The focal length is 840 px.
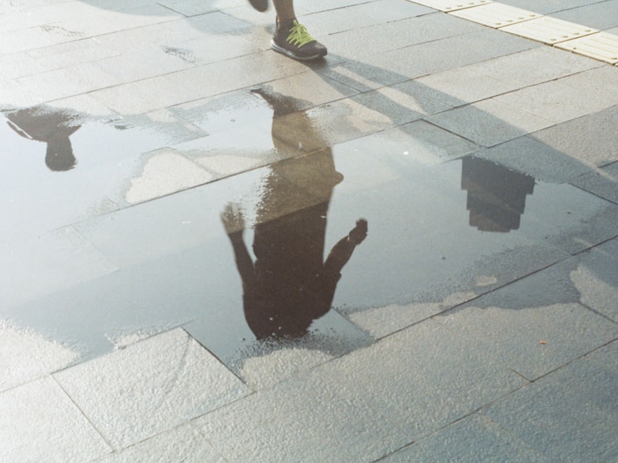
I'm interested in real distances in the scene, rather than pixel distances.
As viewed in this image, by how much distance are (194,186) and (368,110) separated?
1443mm

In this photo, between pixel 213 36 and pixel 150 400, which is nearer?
pixel 150 400

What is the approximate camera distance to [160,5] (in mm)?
7793

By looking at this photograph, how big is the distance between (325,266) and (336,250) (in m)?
0.14

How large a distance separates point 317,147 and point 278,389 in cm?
217

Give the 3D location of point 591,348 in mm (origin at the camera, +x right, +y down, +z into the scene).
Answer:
(1094, 453, 3233)

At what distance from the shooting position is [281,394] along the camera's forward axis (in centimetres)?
302

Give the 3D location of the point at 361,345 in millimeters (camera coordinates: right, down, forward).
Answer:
(205, 445, 3270)

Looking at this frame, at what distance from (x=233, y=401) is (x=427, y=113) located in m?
2.93

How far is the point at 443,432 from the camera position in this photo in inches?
111

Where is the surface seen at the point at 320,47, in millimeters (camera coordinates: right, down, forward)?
(86, -1372, 6239)

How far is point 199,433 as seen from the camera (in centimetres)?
285

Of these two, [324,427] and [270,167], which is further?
[270,167]

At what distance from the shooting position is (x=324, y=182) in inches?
178

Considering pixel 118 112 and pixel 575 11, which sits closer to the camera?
pixel 118 112

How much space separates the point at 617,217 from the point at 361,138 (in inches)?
62.7

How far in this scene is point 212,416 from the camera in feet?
9.57

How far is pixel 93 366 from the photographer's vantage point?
10.4 feet

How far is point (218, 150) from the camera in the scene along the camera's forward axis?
16.1 ft

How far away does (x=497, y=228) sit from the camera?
4.06m

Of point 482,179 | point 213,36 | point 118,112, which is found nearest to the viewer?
point 482,179

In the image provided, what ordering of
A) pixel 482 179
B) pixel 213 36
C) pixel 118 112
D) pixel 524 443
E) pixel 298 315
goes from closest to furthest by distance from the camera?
pixel 524 443 < pixel 298 315 < pixel 482 179 < pixel 118 112 < pixel 213 36

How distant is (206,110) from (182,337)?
2472 mm
